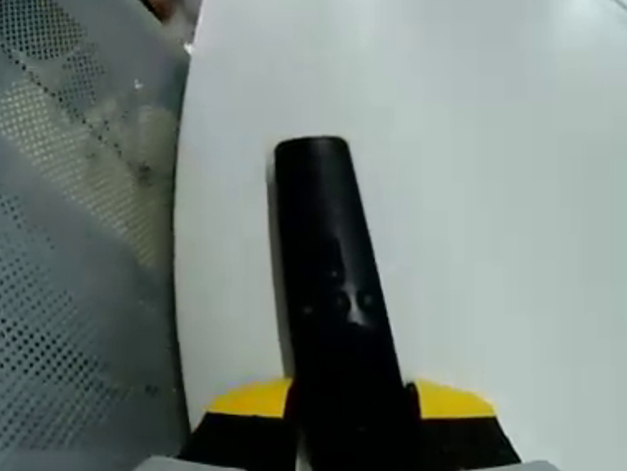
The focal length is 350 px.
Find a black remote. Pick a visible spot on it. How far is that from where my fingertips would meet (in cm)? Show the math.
Where the fingertips would meet: at (378, 356), depth ≈ 12.8 cm
Black remote: at (350, 393), depth ≈ 10.6 cm
Ahead = object depth - fingertip depth = 10.6 - 12.8 = -2.2 cm
Right of the fingertips ≈ -1.1 cm
Down from the fingertips ≈ 0.5 cm
Straight-line distance = √(ahead² + right² + down²) = √((-2.2)² + (-1.1)² + 0.5²) = 2.5 cm
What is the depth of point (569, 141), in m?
0.195
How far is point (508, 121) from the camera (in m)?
0.201
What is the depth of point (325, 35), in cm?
24.3
